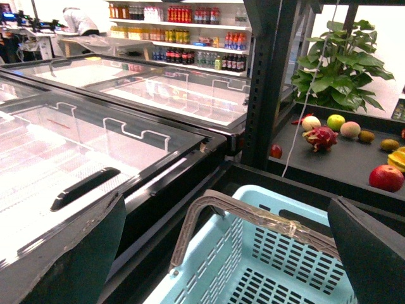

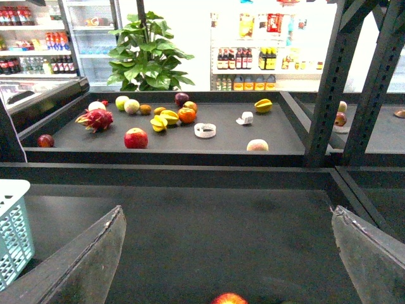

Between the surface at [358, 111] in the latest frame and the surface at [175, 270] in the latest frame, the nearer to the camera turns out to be the surface at [175, 270] in the latest frame.
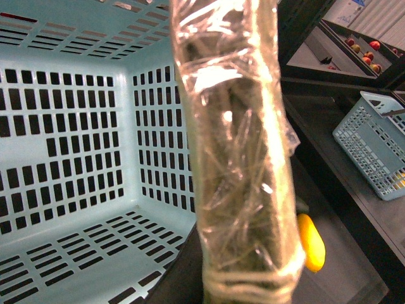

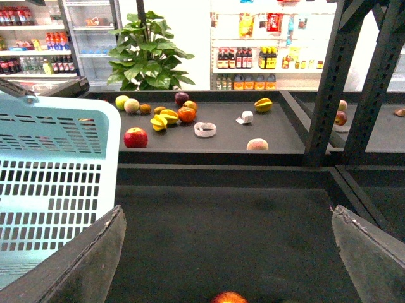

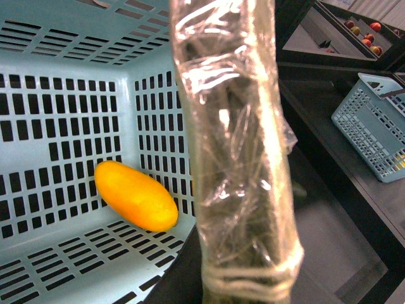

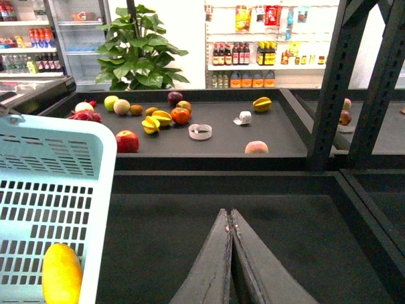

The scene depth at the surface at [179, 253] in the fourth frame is sixty-one centimetres.
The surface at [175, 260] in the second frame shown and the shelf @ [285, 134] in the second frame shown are seventy-seven centimetres apart.
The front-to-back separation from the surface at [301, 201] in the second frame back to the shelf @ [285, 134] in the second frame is thirty-seven centimetres.
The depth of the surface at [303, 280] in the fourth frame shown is fifty-five centimetres.
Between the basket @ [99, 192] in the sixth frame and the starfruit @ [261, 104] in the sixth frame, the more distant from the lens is the starfruit.
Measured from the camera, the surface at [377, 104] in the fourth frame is seventy centimetres away.
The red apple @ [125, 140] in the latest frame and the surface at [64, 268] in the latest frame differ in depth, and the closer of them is the surface at [64, 268] in the latest frame.
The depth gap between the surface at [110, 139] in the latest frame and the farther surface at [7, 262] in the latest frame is nine centimetres.
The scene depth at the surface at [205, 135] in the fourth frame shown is one hundred eleven centimetres.
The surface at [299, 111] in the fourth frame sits one hundred seventeen centimetres from the camera.
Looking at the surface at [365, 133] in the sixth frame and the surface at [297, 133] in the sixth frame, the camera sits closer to the surface at [365, 133] in the sixth frame.
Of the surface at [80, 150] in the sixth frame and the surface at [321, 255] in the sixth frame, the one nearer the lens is the surface at [80, 150] in the sixth frame.
